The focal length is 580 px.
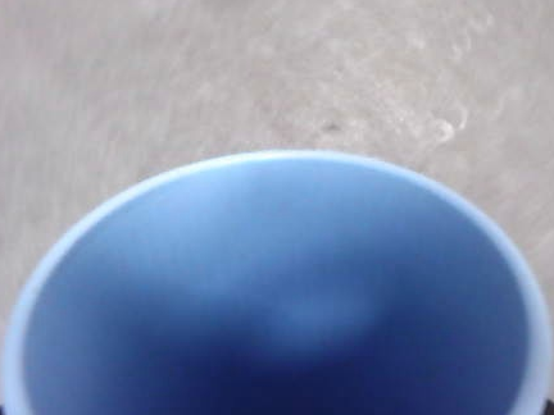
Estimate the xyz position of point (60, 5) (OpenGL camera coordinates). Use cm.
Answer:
(-7.9, 7.4, -21.9)

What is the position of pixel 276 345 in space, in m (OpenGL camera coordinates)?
(0.000, -0.030, -0.125)

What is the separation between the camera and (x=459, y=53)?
277 mm

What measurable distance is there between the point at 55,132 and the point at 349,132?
116 millimetres

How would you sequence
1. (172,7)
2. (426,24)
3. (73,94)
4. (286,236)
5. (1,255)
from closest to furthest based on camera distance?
(286,236) < (1,255) < (73,94) < (172,7) < (426,24)

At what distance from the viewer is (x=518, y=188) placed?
0.883 ft

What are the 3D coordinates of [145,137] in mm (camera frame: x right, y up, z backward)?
(-49, 26, -217)

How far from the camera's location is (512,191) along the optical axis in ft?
0.877

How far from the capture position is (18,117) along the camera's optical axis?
204 mm

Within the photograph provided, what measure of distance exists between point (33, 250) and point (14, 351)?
4.93 inches

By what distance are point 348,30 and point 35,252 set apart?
0.160m

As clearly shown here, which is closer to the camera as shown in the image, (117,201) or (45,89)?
(117,201)

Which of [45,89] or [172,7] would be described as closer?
[45,89]

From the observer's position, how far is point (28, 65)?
0.687ft

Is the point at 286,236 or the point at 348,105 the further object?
the point at 348,105

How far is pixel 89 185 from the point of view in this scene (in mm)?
206

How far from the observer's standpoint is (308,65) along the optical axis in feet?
0.814

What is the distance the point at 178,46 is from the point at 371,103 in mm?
84

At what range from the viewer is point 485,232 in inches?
3.55

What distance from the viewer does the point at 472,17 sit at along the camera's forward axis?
0.284 metres

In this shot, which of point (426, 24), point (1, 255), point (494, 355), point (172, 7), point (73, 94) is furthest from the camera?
point (426, 24)

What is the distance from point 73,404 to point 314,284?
0.167 ft

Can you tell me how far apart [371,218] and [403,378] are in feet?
0.115
